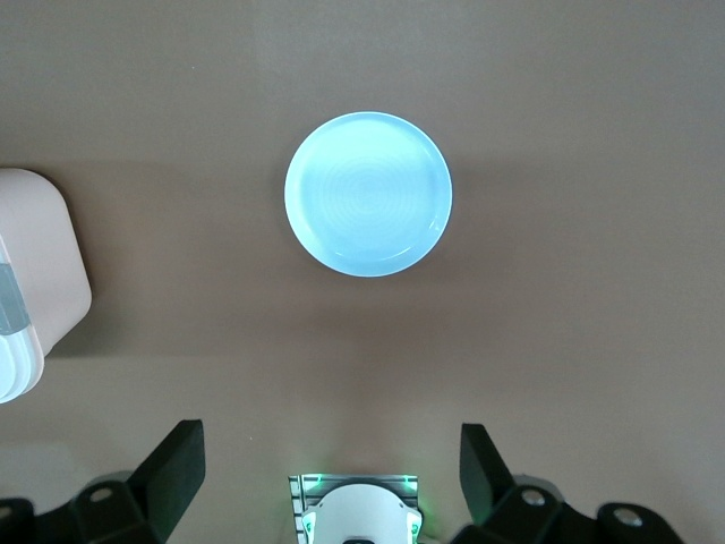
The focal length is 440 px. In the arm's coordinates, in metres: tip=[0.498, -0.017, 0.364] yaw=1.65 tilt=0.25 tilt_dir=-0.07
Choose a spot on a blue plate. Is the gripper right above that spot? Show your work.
Blue plate: at (369, 194)
Spot straight below the gripper: (364, 211)
Gap right in the image ≈ 0.007 m
Gap up in the image ≈ 0.020 m
Image right, in the arm's axes = (cos(yaw), sin(yaw)) = (cos(1.65), sin(1.65)) = (-0.079, 0.997)
Image up, in the arm's axes = (-sin(yaw), cos(yaw)) = (-0.997, -0.079)
Move = gap right × image right + gap up × image up = 0.007 × (-0.079, 0.997) + 0.020 × (-0.997, -0.079) = (-0.020, 0.005) m
Target = tip + move = (0.498, -0.017) + (-0.020, 0.005) = (0.478, -0.012) m
Distance to move = √((-0.020)² + 0.005²) = 0.021 m
Lined up (within 0.02 m)? 0.021 ≥ 0.02, so no
